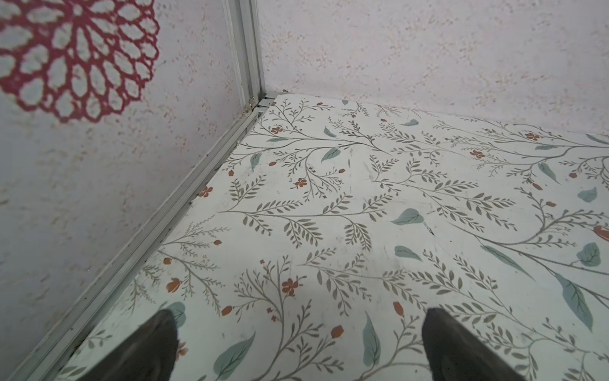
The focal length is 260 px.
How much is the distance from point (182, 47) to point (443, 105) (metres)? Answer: I get 0.390 metres.
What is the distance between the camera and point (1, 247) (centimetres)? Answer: Looks like 20.0 centimetres.
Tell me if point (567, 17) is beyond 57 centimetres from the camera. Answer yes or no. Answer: No.
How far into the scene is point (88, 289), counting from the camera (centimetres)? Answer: Looks like 26.2 centimetres.
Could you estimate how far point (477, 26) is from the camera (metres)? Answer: Looks like 0.338 metres.
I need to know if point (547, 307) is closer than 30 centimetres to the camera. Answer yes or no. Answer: Yes.
